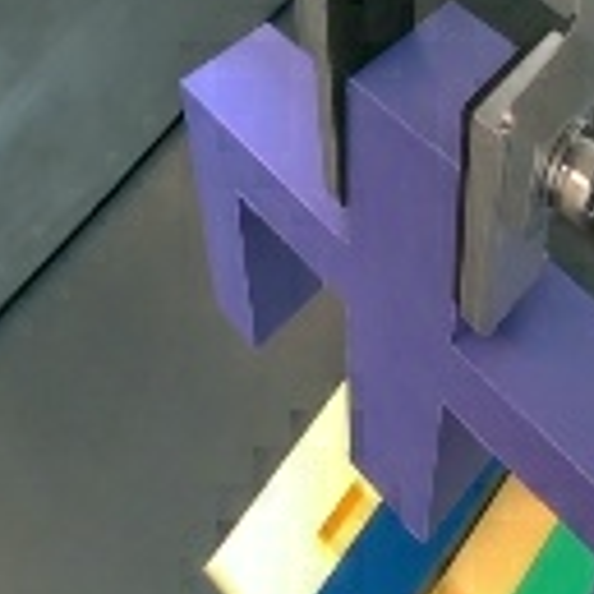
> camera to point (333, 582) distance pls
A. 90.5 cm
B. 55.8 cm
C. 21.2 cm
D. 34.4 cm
D. 34.4 cm
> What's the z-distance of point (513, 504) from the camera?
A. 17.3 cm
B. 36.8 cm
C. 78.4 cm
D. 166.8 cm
B. 36.8 cm
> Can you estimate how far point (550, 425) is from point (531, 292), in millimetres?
26 mm.
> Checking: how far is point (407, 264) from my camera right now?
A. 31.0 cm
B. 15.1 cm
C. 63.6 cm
B. 15.1 cm
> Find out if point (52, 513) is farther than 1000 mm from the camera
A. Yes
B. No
B. No
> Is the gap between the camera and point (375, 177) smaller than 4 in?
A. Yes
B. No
B. No
